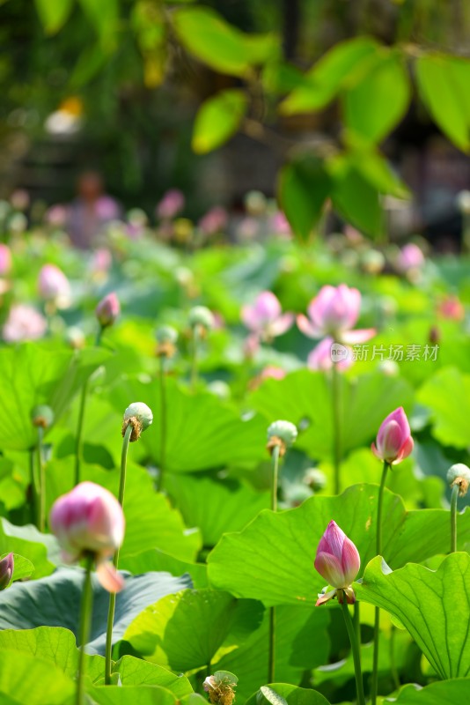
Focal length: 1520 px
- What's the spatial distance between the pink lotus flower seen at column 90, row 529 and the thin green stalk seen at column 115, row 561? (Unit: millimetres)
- Around 426 millimetres
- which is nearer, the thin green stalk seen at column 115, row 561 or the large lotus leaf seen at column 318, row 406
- The thin green stalk
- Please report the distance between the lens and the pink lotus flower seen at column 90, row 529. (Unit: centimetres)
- Around 177.1 centimetres
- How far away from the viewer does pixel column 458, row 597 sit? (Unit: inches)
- Around 83.3 inches
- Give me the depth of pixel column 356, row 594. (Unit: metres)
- Around 2.180 metres
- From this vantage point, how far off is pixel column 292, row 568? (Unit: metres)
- Around 2.292 metres
